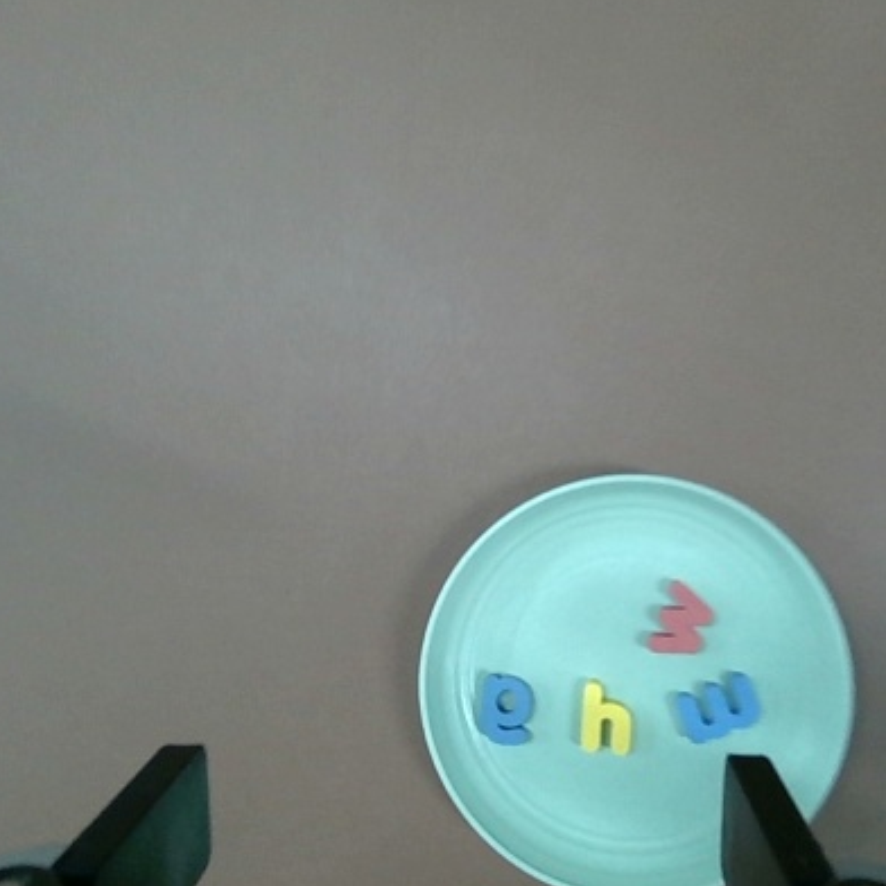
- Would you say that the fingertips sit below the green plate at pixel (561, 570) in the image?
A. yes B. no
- A. yes
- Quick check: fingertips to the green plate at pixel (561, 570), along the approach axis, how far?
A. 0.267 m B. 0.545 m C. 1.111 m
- A. 0.267 m
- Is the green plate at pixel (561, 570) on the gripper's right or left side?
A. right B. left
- A. right
